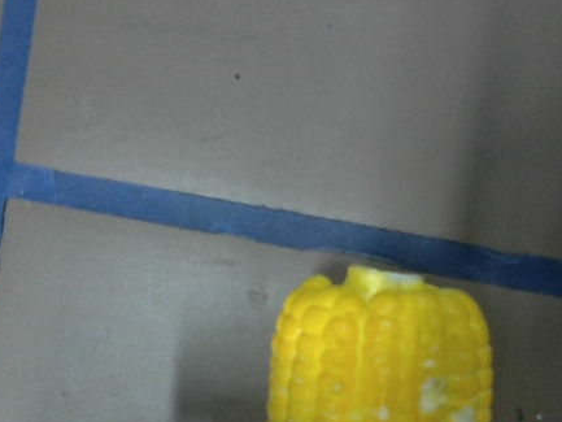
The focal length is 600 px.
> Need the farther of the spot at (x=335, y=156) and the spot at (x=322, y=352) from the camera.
spot at (x=335, y=156)
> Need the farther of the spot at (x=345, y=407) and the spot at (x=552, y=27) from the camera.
spot at (x=552, y=27)
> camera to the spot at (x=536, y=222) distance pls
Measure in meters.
0.163
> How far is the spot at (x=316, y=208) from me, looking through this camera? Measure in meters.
0.169
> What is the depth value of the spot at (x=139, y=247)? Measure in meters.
0.174
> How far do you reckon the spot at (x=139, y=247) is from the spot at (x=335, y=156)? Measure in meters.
0.062
